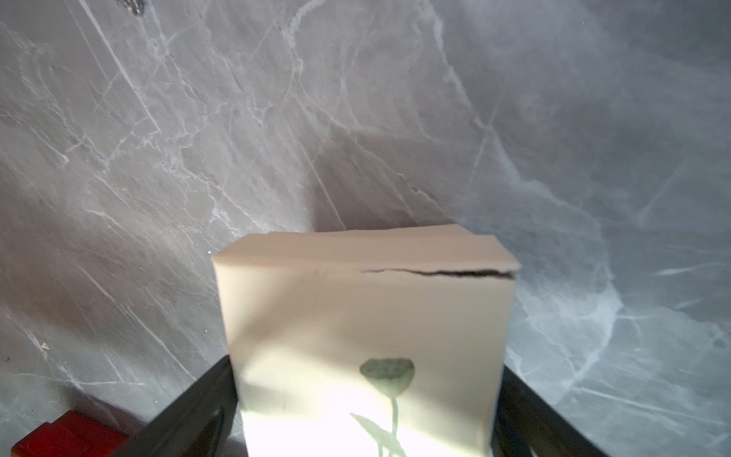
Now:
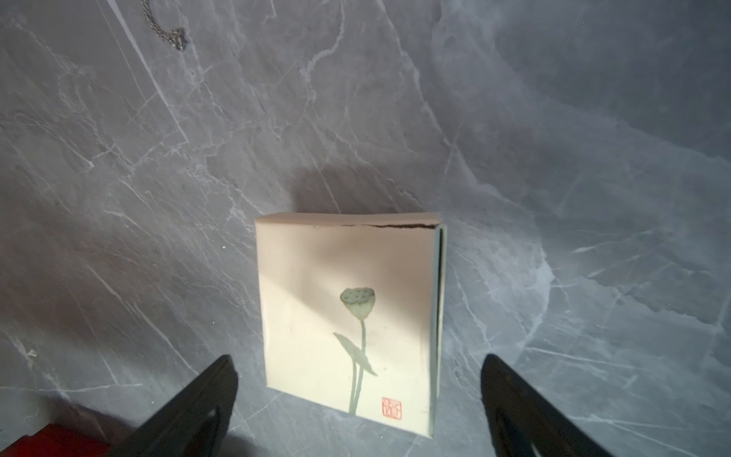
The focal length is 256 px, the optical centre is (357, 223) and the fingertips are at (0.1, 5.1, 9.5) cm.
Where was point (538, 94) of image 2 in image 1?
[625, 46]
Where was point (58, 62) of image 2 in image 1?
[15, 40]
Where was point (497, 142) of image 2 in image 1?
[554, 122]
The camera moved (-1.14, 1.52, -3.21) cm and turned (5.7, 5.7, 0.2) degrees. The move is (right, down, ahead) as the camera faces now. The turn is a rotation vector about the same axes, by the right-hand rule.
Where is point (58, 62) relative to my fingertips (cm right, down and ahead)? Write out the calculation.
Same point in image 1: (15, 40)
Lens distortion: small
Corrected for the turn = (15, 40) rotated by (-5.7, -5.7, -0.2) degrees = (-39, 54)
Shift in x = -39 - 58 = -97 px
Pixels from centre = -39 - 357 = -396 px
Depth = (focal length × move right - pixels from centre × move ahead) / shift = (256 × (-1.14) - (-396) × (-3.21)) / (-97) = (-291.84 - 1271.16) / (-97) = -1563 / (-97) = 16.1 cm
Right of the camera ≈ -18.9 cm
Down from the camera ≈ -9.4 cm
From the fingertips = (right, down, depth) - fingertips = (-18.9, -9.4, 16.1) - (0.1, 5.1, 9.5) = (-19.0, -14.5, 6.6) cm
Between the fingers? no
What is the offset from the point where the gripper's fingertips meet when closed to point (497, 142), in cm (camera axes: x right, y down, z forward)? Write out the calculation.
Same point in image 1: (554, 122)
Lens distortion: small
Corrected for the turn = (554, 122) rotated by (-5.7, -5.7, -0.2) degrees = (511, 155)
Shift in x = 511 - 497 = 14 px
Pixels from centre = 511 - 357 = 154 px
Depth = (focal length × move right - pixels from centre × move ahead) / shift = (256 × (-1.14) - 154 × (-3.21)) / 14 = (-291.84 - (-494.34)) / 14 = 202.5 / 14 = 14.5 cm
Right of the camera ≈ 8.0 cm
Down from the camera ≈ -4.2 cm
From the fingertips = (right, down, depth) - fingertips = (8.0, -4.2, 14.5) - (0.1, 5.1, 9.5) = (7.9, -9.3, 5.0) cm
Between the fingers? no
